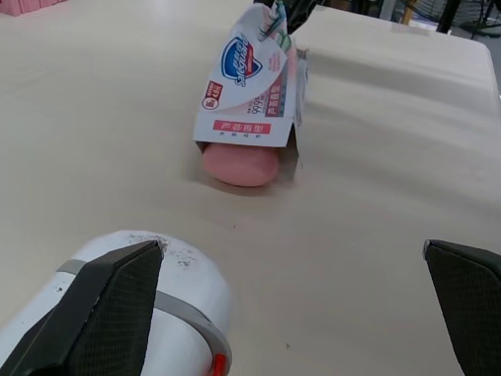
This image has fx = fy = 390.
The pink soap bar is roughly 2.4 centimeters across.
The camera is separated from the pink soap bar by 22.9 centimeters.
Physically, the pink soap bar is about 4.5 centimeters in length.
